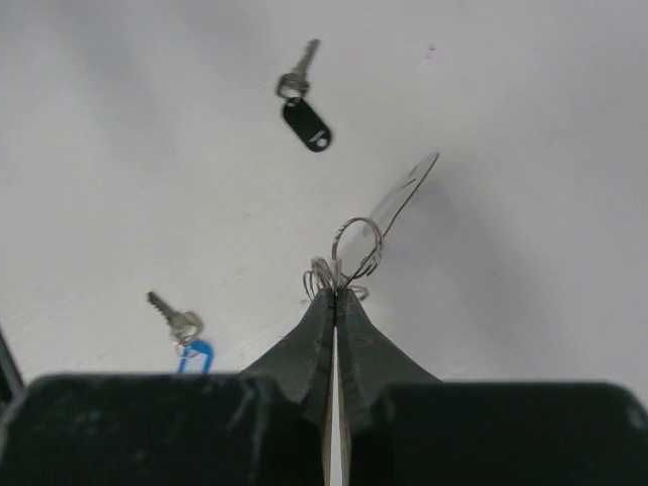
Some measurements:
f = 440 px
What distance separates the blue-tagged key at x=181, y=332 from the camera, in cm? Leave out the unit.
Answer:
34.1
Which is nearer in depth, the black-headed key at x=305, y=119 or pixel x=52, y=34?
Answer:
black-headed key at x=305, y=119
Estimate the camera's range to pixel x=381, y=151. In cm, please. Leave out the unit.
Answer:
32.4
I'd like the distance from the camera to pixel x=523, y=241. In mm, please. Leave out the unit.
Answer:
297
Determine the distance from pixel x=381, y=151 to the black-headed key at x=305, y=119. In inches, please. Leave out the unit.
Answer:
2.5
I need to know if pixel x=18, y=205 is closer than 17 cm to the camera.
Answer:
No
